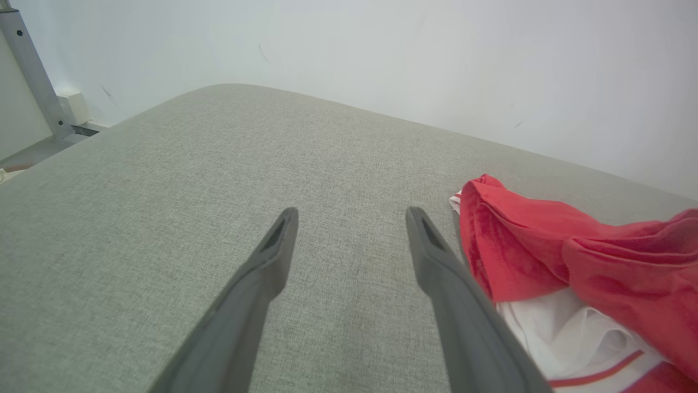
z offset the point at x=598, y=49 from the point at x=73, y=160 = 232 mm
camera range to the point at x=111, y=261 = 169 mm
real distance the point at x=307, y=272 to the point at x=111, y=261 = 130 mm
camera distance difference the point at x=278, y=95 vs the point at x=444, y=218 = 172 mm
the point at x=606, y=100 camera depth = 516 mm
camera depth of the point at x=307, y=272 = 183 mm
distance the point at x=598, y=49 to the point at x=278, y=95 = 600 mm
